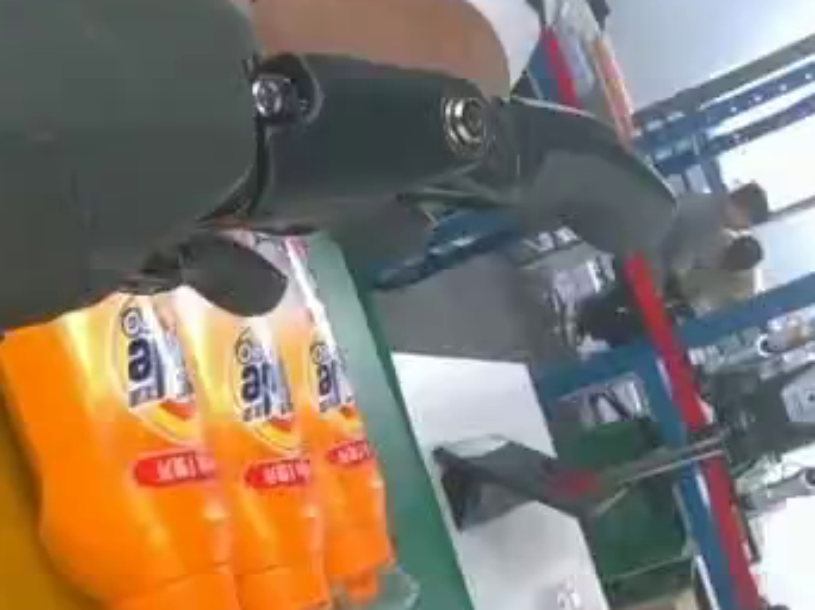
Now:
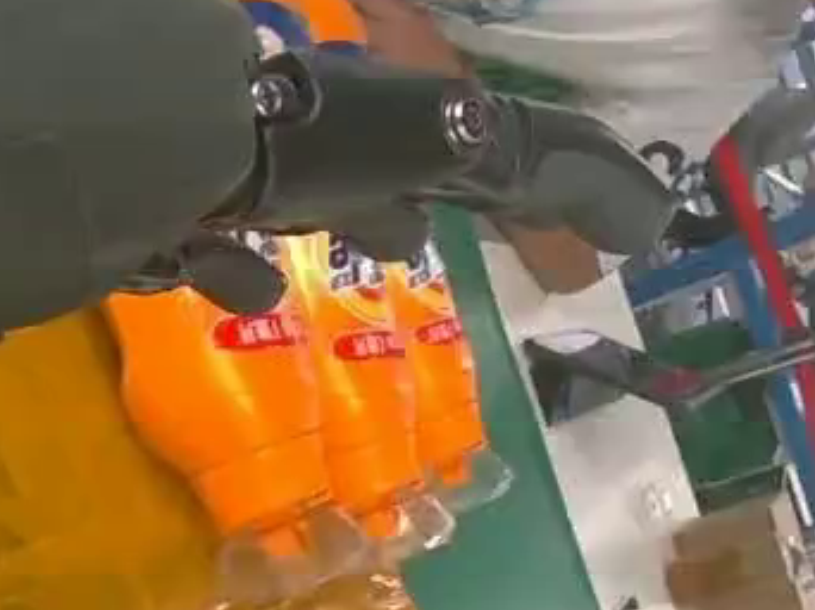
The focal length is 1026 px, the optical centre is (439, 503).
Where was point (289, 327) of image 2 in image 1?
[204, 463]
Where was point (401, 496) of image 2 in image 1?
out of view
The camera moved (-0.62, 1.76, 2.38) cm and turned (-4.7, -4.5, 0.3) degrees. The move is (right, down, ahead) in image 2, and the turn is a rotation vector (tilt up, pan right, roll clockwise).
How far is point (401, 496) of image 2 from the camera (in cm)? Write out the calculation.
Match in image 1: out of view, so can't triangulate
Estimated depth ~ 48.5 cm
